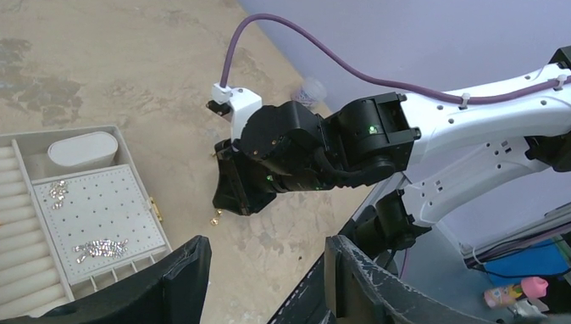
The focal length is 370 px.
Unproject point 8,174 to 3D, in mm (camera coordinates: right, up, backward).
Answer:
(-268, -12, -353)

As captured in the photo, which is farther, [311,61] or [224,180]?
[311,61]

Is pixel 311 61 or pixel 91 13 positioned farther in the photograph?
pixel 311 61

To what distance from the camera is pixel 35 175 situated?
365 mm

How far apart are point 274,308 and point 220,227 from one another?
0.14m

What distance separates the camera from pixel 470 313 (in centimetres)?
76.7

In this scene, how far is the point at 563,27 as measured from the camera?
63.2 cm

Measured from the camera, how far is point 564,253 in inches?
30.48

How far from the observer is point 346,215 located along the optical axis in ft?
2.35

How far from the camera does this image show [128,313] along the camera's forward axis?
71 mm

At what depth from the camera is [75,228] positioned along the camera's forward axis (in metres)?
0.35

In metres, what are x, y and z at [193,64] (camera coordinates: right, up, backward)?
(-0.171, 0.180, -0.691)

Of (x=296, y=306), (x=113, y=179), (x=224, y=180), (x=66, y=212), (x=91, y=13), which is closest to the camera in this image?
(x=66, y=212)

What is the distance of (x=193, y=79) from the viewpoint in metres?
0.67

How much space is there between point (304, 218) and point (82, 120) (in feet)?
1.24

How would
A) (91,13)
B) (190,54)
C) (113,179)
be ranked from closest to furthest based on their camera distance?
(113,179), (91,13), (190,54)

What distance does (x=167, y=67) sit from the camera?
25.61 inches

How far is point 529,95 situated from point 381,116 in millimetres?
157

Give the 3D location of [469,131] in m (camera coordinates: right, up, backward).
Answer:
(0.189, 0.031, -0.371)

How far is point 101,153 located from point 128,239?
10.1 cm

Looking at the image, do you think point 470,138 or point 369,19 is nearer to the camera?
point 470,138

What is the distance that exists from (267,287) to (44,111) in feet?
1.26

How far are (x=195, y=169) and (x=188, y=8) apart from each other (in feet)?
1.29
